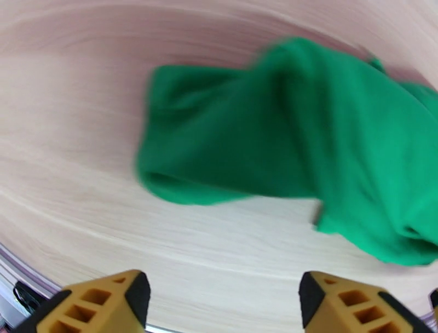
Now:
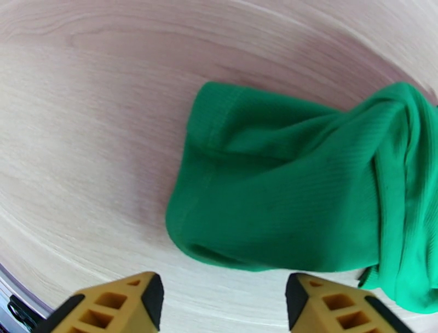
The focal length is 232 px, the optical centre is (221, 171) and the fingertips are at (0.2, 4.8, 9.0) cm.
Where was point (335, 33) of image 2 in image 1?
[256, 16]
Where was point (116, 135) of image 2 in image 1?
[99, 113]
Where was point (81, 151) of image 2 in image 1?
[74, 129]
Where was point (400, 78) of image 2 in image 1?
[320, 39]
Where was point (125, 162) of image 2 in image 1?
[106, 131]
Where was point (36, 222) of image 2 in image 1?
[39, 195]
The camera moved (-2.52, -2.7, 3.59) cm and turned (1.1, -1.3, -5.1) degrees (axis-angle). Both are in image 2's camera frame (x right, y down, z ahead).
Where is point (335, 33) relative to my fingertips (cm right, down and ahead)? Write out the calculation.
Match in image 1: (256, 16)
Lens distortion: too large to triangulate
Estimated depth ≈ 9.1 cm
Right of the camera ≈ 5.9 cm
Down from the camera ≈ -7.1 cm
Offset = (right, down, depth) - fingertips = (5.9, -7.1, 9.1) - (0.2, 4.8, 9.0) = (5.7, -11.9, 0.1) cm
Is that point where the fingertips would close? no
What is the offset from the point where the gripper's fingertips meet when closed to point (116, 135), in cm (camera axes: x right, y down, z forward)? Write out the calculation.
Match in image 1: (99, 113)
Lens distortion: too large to triangulate
Estimated depth ≈ 10.6 cm
Right of the camera ≈ -5.3 cm
Down from the camera ≈ -1.8 cm
Offset = (right, down, depth) - fingertips = (-5.3, -1.8, 10.6) - (0.2, 4.8, 9.0) = (-5.5, -6.6, 1.6) cm
Is that point where the fingertips would close? no
